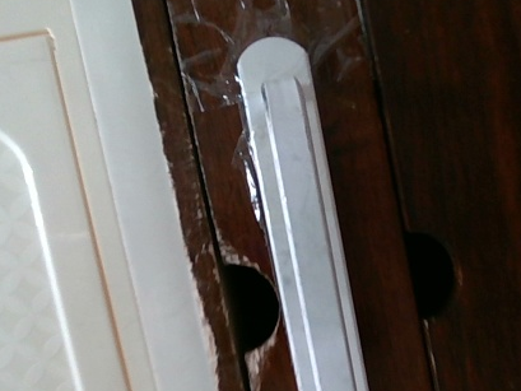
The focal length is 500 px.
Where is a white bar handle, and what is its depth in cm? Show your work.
Location: (310, 285)
Endpoints: (278, 284), (347, 271)
Apparent size = sqrt((347 - 278)**2 + (284 - 271)**2) = 70 px
Real size ~ 2.9 cm
Distance = focal length * real size / apparent size = 500 * 2.9 / 70 = 20.7 cm
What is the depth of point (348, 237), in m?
0.22
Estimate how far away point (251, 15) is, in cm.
20.8
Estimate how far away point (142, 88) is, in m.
0.22
